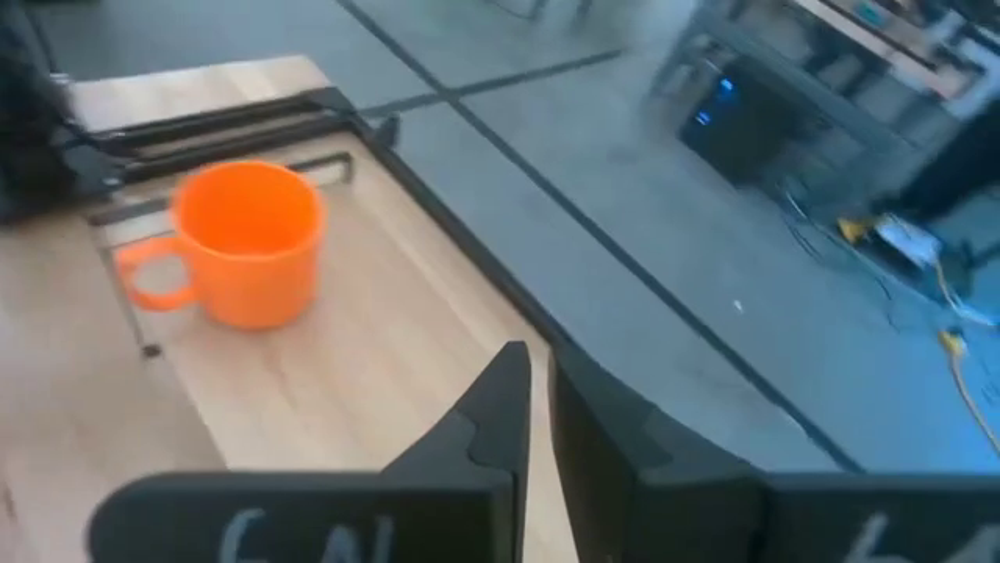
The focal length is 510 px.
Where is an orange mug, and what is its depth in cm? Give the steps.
Location: (247, 211)
Edge pixels: (208, 311), (237, 162)
Span in pixels = √((237 − 208)² + (311 − 162)²) = 152 px
True span ≈ 10.2 cm
Depth = focal length × true span ÷ span in pixels = 510 × 10.2 ÷ 152 = 34.2 cm
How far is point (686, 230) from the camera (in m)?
2.281
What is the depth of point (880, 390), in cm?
200.2
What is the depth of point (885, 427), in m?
1.879
